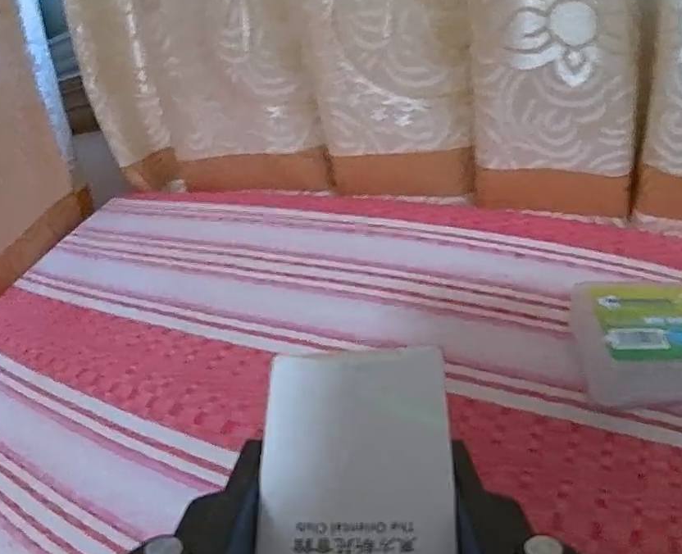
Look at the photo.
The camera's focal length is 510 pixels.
Could you estimate how far the pink-and-white striped woven cloth at (39, 424) is from the camera?
Answer: 20.0cm
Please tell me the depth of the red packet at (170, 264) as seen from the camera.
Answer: not in the image
